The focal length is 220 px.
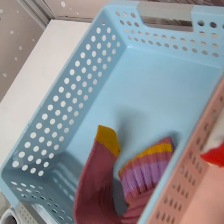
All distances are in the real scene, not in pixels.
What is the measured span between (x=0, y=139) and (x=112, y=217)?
32.9cm

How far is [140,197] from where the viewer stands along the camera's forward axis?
244 mm

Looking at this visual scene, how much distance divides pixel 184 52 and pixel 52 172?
269 mm

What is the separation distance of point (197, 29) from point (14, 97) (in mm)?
410

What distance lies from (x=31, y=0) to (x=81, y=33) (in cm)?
18.5

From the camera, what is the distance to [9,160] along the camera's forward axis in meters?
0.30

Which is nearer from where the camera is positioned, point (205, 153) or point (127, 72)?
point (205, 153)

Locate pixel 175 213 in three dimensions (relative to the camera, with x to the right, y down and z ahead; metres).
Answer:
(0.068, 0.101, 0.227)

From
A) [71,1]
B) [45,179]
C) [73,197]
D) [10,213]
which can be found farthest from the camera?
[71,1]

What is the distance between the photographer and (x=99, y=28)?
34.9cm

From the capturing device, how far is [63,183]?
1.125ft

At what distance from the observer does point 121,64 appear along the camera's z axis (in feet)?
1.28

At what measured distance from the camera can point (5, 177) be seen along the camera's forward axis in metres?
0.30

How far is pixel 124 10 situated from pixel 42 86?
0.799 ft

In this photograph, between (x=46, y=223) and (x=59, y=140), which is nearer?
(x=46, y=223)

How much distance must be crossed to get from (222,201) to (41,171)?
0.26m

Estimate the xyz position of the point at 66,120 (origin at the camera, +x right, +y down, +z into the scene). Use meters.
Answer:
(-0.073, 0.014, 0.355)

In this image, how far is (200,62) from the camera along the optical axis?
0.32 m

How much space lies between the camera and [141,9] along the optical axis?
12.00 inches

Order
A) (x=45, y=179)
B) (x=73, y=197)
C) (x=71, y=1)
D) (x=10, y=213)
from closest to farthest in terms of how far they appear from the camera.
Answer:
(x=10, y=213) < (x=73, y=197) < (x=45, y=179) < (x=71, y=1)

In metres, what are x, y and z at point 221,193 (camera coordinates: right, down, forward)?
(0.122, 0.085, 0.239)

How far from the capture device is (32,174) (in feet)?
1.10

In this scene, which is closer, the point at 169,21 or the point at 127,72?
the point at 169,21
